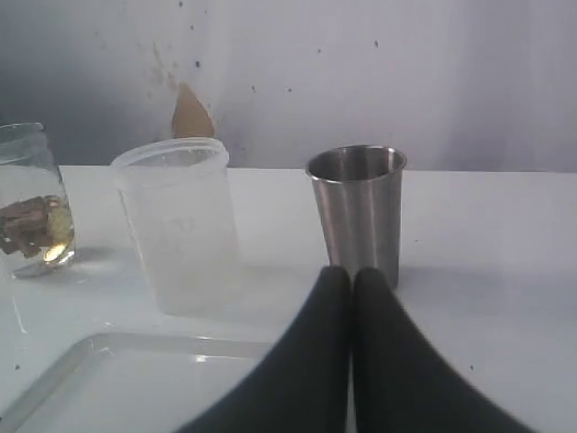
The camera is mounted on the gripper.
Is it true that the frosted cup is anywhere but the left half of the image?
no
Suppose the image is mirrored so that its left and right trade places. Is the frosted cup then on the left or right side?
right
